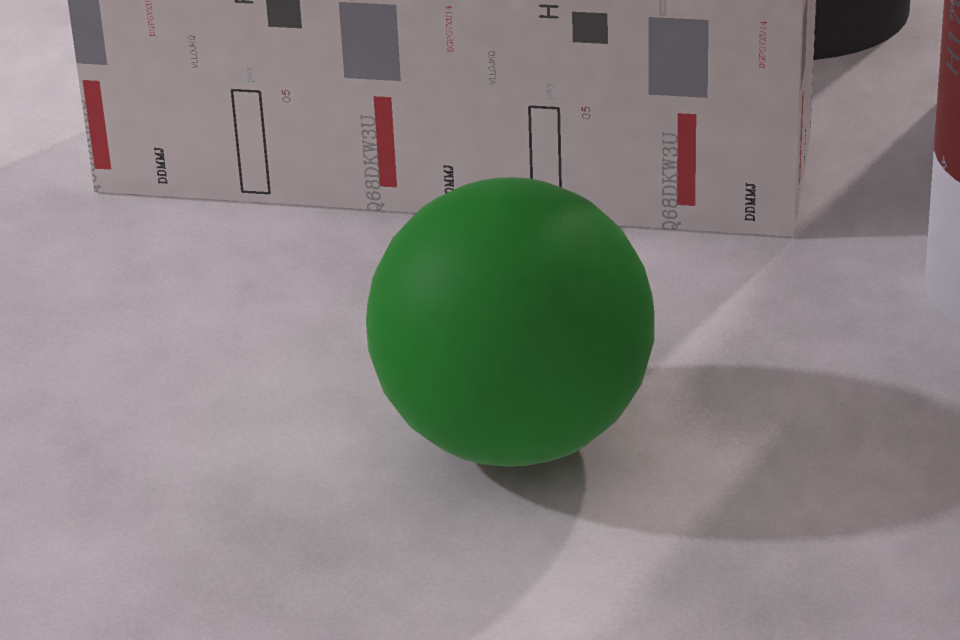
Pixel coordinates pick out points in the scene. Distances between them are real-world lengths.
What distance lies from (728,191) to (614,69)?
46mm

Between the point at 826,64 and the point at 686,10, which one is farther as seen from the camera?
the point at 826,64

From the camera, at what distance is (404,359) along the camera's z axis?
551 mm

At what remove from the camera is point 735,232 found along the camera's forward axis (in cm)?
66.6

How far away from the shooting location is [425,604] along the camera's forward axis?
0.540 m

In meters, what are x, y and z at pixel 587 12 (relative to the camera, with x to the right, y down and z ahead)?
(0.028, -0.079, 0.639)

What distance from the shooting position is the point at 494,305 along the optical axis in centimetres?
54.0

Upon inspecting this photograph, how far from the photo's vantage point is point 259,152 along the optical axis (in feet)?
2.234

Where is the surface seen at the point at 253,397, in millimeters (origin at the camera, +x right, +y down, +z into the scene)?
(-56, 19, 610)

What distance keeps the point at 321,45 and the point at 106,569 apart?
0.561 feet

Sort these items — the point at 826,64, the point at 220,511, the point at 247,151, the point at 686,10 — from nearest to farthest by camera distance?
the point at 220,511 < the point at 686,10 < the point at 247,151 < the point at 826,64

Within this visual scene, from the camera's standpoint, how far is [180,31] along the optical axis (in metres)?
0.665

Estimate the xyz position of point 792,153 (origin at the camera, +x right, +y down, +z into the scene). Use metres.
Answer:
(0.082, -0.044, 0.650)

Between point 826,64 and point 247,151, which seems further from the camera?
point 826,64

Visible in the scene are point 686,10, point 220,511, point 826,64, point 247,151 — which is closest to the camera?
point 220,511

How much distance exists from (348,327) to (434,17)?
0.279ft

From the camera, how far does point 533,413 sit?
54.6cm

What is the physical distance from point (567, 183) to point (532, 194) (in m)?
0.112

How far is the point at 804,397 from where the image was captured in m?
0.601

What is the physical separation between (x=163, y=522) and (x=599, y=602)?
0.104 meters

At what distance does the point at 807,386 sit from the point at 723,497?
0.050m

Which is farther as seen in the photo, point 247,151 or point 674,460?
point 247,151

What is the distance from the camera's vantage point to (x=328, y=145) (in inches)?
26.60
